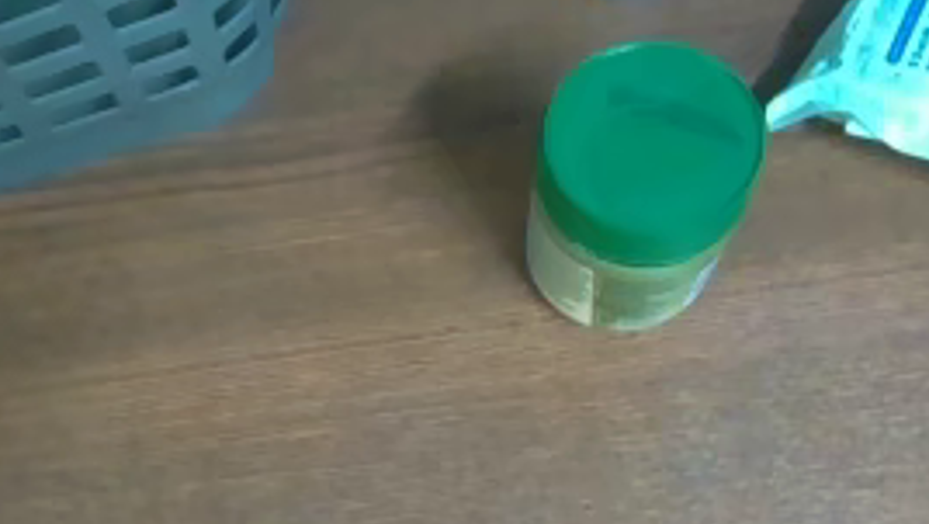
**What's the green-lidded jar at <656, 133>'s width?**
Best guess: 6.2cm.

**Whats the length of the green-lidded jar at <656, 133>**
9.5cm.

